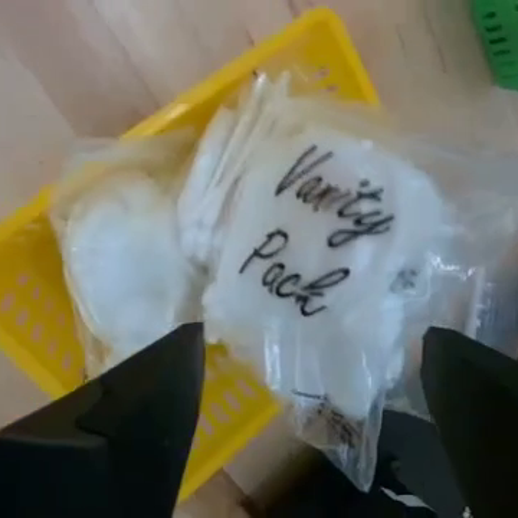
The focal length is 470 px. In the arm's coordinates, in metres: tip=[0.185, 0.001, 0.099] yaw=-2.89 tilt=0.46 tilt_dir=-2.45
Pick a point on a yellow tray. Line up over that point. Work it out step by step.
Yellow tray: at (3, 281)
Spot straight below the gripper: (270, 312)
Error right in the image ≈ -0.070 m
Error up in the image ≈ 0.007 m
Image right, in the arm's axes = (cos(yaw), sin(yaw)) = (cos(-2.89), sin(-2.89)) = (-0.969, -0.249)
Image up, in the arm's axes = (-sin(yaw), cos(yaw)) = (0.249, -0.969)
Move = error right × image right + error up × image up = -0.070 × (-0.969, -0.249) + 0.007 × (0.249, -0.969) = (0.070, 0.011) m
Target = tip + move = (0.185, 0.001) + (0.070, 0.011) = (0.255, 0.012) m
Length of the move = √(0.070² + 0.011²) = 0.071 m
Lined up before the move (within 0.02 m)? 0.071 ≥ 0.02, so no
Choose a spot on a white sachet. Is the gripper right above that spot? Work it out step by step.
White sachet: at (320, 252)
Spot straight below the gripper: (270, 312)
Error right in the image ≈ 0.011 m
Error up in the image ≈ 0.017 m
Image right, in the arm's axes = (cos(yaw), sin(yaw)) = (cos(-2.89), sin(-2.89)) = (-0.969, -0.249)
Image up, in the arm's axes = (-sin(yaw), cos(yaw)) = (0.249, -0.969)
Move = error right × image right + error up × image up = 0.011 × (-0.969, -0.249) + 0.017 × (0.249, -0.969) = (-0.006, -0.019) m
Target = tip + move = (0.185, 0.001) + (-0.006, -0.019) = (0.179, -0.018) m
Length of the move = √((-0.006)² + (-0.019)²) = 0.01992 m
Lined up (within 0.02 m)? 0.01992 < 0.02, so yes
